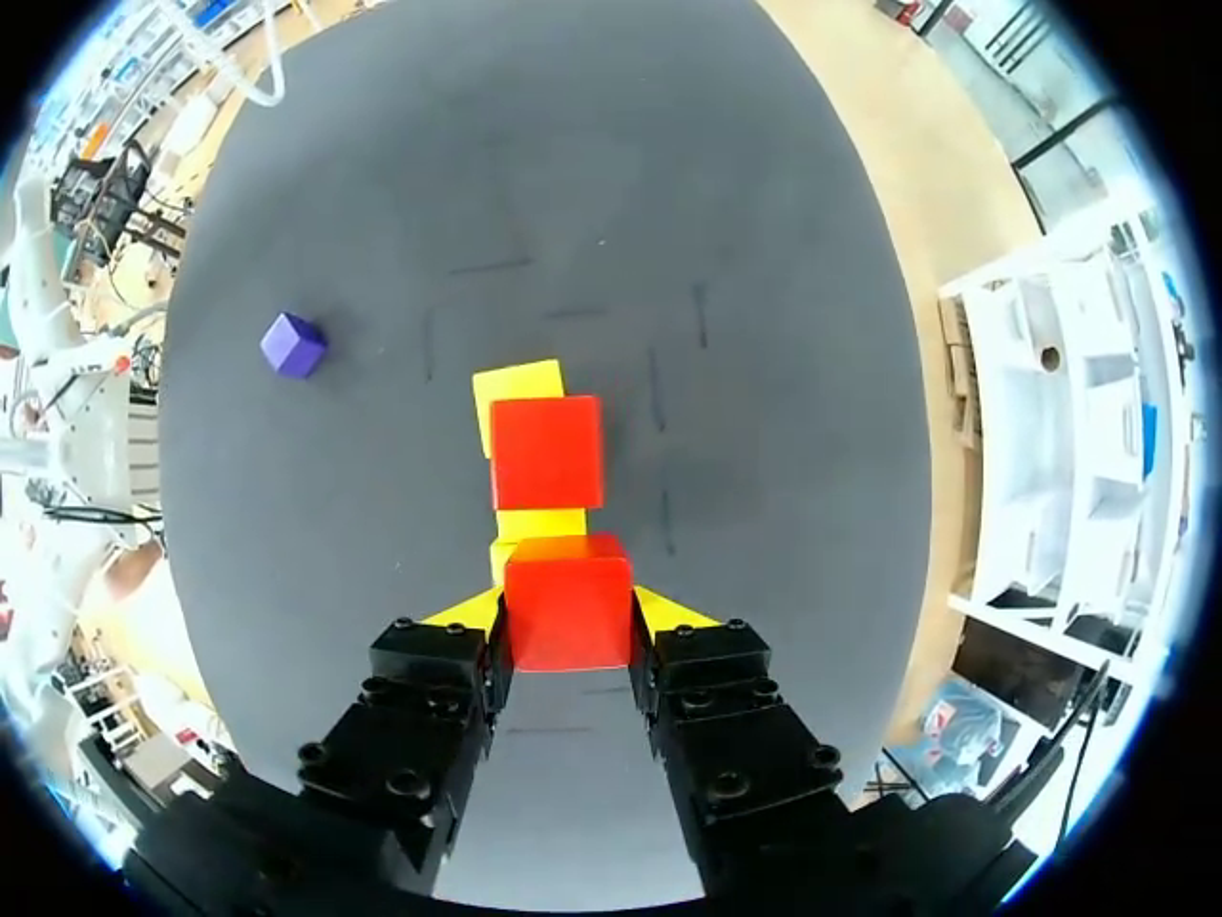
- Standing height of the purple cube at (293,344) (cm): 3.0
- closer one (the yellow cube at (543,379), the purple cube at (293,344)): yellow cube
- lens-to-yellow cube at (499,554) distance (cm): 13.4
